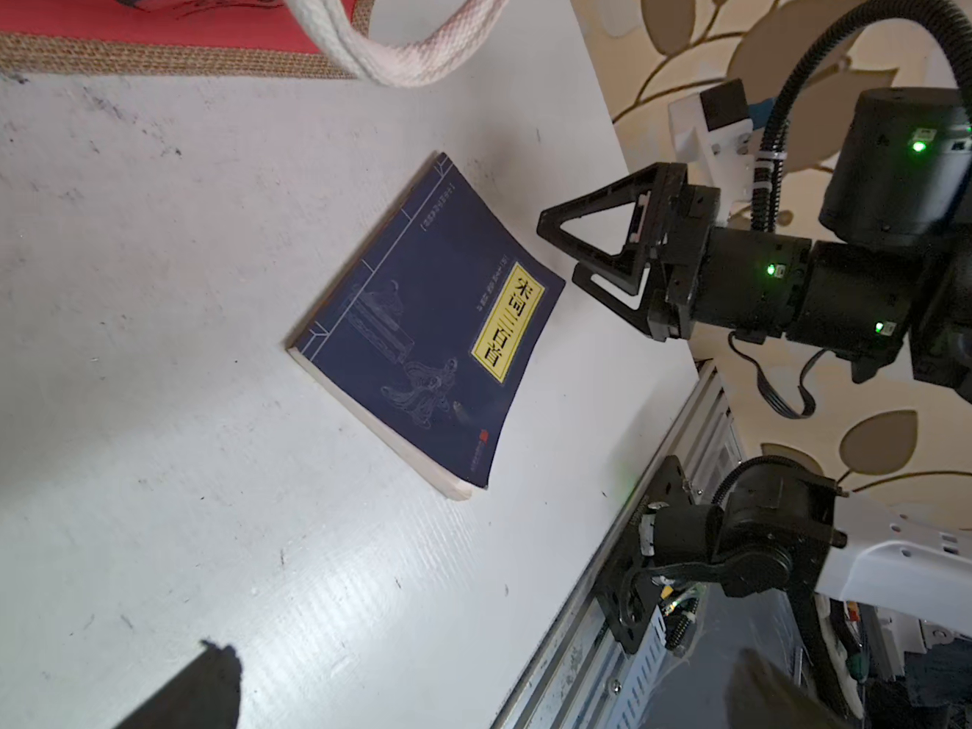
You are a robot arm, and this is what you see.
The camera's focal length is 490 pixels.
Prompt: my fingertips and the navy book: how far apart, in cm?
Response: Around 22.0 centimetres.

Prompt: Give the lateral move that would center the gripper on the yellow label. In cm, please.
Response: Right 2.8 centimetres.

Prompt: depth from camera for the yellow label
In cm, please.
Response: Around 36.7 centimetres.

